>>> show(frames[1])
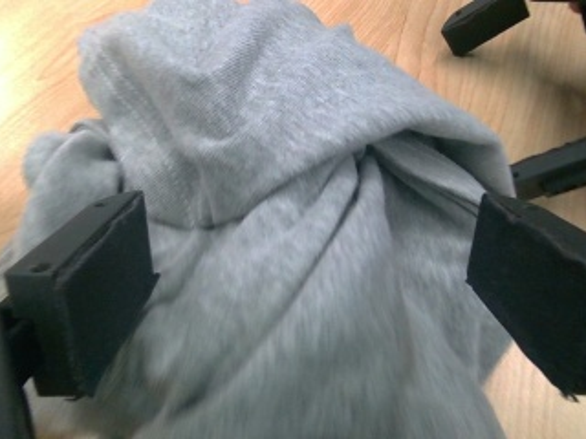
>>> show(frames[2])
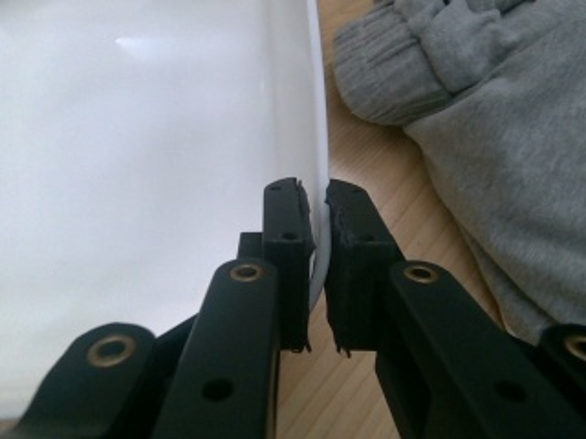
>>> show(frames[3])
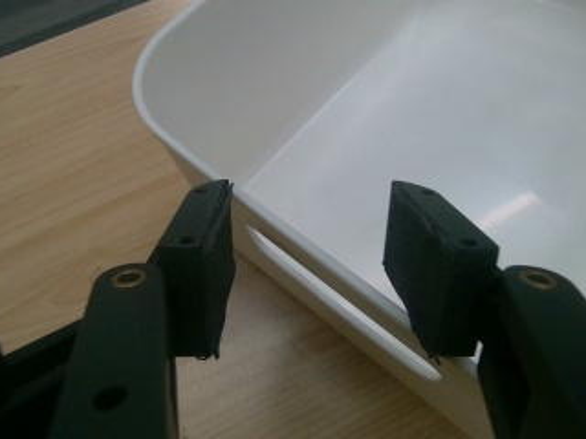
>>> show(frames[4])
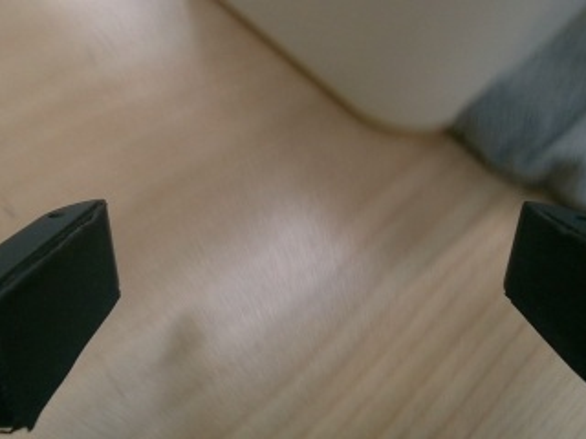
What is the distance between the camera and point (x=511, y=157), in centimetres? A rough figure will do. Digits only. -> 15
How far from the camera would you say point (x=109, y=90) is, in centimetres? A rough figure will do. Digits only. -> 17
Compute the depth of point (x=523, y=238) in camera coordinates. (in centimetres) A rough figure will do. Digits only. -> 8
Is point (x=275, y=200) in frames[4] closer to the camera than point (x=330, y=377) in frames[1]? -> No.
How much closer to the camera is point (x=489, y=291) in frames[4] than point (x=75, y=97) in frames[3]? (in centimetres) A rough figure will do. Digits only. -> 13
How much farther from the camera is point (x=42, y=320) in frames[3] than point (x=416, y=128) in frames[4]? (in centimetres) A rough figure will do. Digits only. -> 3
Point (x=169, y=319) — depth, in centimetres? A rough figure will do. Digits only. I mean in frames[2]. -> 17
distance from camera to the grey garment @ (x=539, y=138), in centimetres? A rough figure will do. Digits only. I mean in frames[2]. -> 15
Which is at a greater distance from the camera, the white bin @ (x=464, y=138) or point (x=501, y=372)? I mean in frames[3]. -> white bin @ (x=464, y=138)
